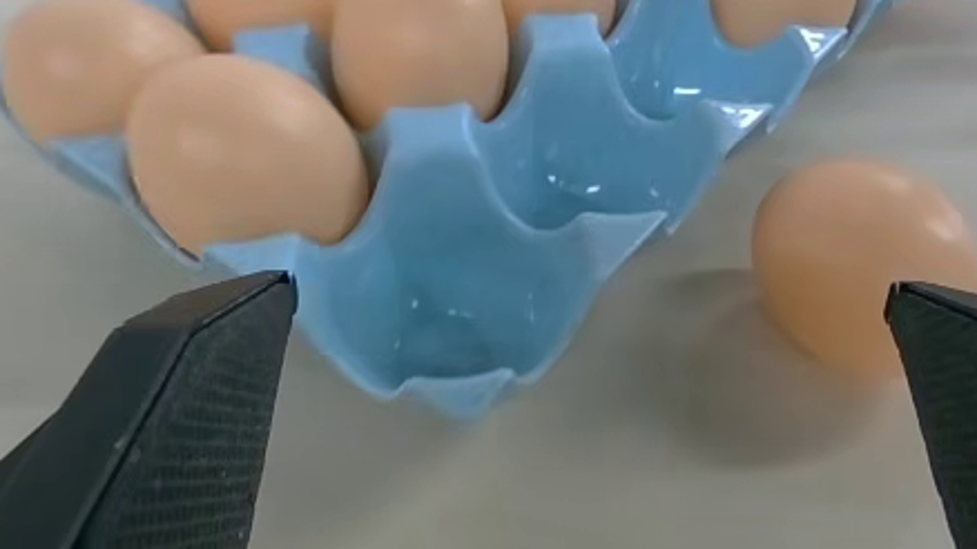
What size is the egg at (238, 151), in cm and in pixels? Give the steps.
True span ≈ 3.8 cm
Edge pixels: (130, 162), (354, 140)
Span in the image = √((354 - 130)² + (162 - 140)²) = 225 px
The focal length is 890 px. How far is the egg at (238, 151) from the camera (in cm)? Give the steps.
Distance from the camera = focal length × true span / span in the image = 890 × 3.8 / 225 = 15.0 cm
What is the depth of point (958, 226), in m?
0.158
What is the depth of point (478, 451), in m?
0.152
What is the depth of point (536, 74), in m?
0.184
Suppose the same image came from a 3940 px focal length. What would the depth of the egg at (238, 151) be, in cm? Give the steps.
Distance from the camera = focal length × true span / span in the image = 3940 × 3.8 / 225 = 66.5 cm
